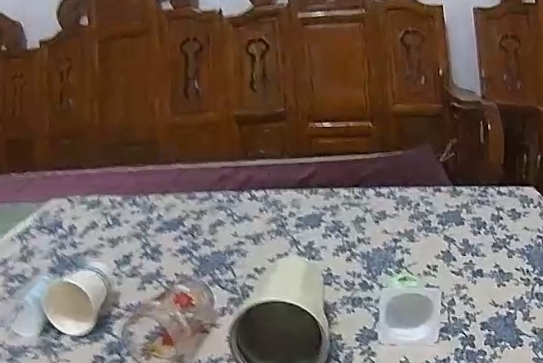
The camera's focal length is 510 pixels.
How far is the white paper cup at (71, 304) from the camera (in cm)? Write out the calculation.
Actual size ≈ 8.9 cm
Endpoints: (59, 330), (92, 264)
Size in the image = sqrt((92 - 59)^2 + (330 - 264)^2) = 74 px
Distance from the camera = focal length * actual size / size in the image = 510 * 8.9 / 74 = 61.3 cm
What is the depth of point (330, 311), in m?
0.569
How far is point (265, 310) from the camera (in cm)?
46.8
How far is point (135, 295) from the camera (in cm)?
64.6
